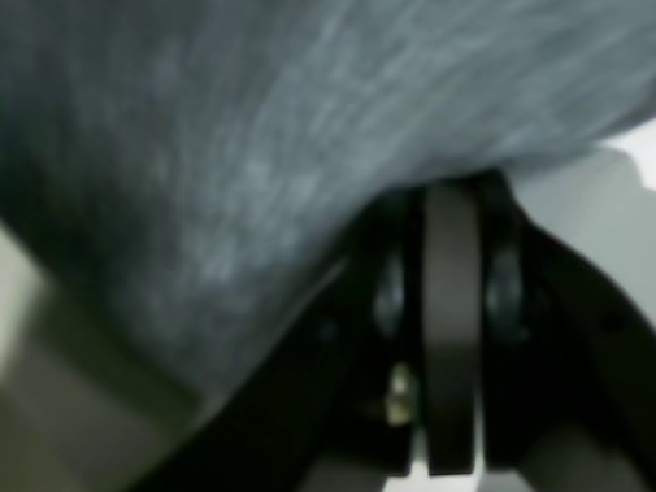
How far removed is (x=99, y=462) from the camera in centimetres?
17.5

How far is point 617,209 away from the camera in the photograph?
119mm

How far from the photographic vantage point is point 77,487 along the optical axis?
0.18 metres

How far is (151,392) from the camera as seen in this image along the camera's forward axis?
166 millimetres

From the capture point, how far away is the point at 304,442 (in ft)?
0.22

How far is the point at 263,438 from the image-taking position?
0.07 metres

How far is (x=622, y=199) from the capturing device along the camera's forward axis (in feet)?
0.39
